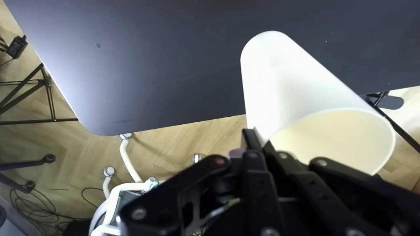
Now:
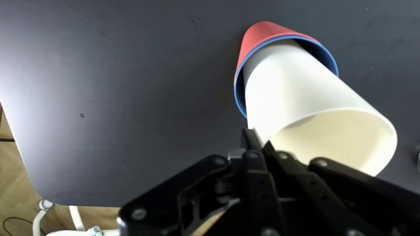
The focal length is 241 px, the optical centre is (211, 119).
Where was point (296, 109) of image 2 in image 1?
moved
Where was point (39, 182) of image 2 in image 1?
[85, 118]
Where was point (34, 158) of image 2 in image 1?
[74, 96]
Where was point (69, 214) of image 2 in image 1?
[130, 178]
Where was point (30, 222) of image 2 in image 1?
[100, 189]
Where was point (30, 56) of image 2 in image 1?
out of view
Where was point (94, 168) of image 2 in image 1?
[122, 95]
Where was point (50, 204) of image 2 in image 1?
[112, 171]
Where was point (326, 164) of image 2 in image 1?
on the gripper
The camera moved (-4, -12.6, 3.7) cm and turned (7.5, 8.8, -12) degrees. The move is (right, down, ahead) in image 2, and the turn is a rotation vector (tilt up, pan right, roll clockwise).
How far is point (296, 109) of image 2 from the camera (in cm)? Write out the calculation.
Same point in image 1: it moved, so can't triangulate
Depth ~ 13.8 cm
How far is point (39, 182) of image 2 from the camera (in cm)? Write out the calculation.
Same point in image 1: (85, 118)
Lens distortion: small
Corrected for the turn = (85, 118) rotated by (-7.5, -8.8, 12) degrees = (33, 118)
Parallax in y = 118 - 182 = -64 px
Pixels from centre = 118 - 119 = -1 px
Depth = (focal length * move down - pixels from centre * move ahead) / parallax = (241 * (-12.6) - (-1) * 3.7) / (-64) = (-3036.6 - (-3.7)) / (-64) = -3032.9 / (-64) = 47.4 cm
